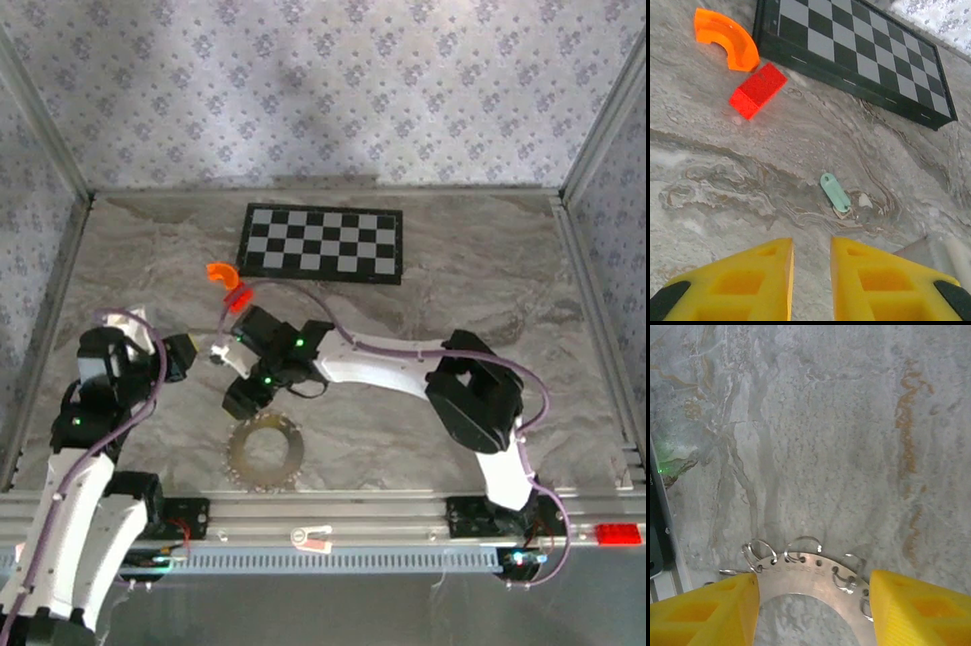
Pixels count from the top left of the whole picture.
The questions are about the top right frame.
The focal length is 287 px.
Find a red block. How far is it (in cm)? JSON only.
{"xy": [758, 90], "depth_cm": 29.2}
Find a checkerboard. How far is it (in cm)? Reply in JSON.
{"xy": [854, 44], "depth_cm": 40.7}
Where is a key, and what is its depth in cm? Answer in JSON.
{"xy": [835, 192], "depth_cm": 32.4}
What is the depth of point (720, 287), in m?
0.07
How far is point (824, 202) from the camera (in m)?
0.32
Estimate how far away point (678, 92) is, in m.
0.28
